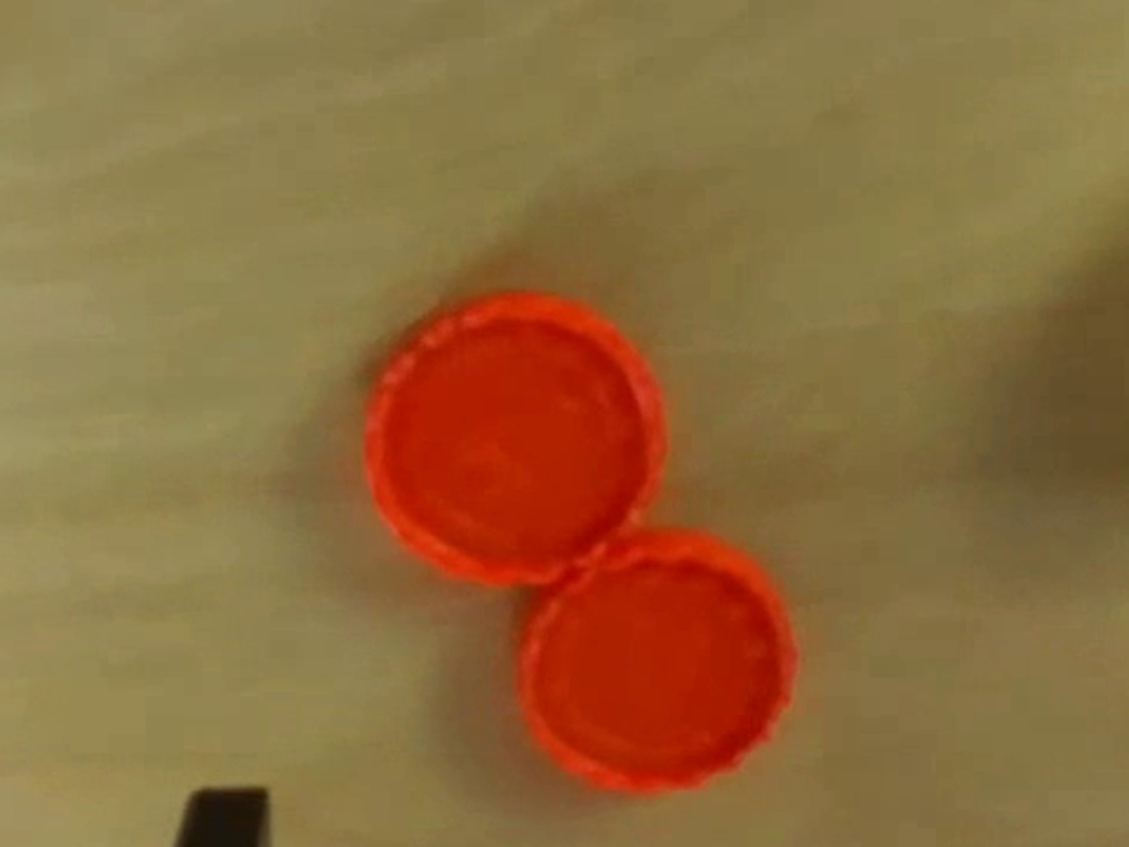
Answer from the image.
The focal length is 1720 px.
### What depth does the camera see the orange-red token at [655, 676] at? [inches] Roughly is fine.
Its depth is about 8 inches.

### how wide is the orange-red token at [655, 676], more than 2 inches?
No

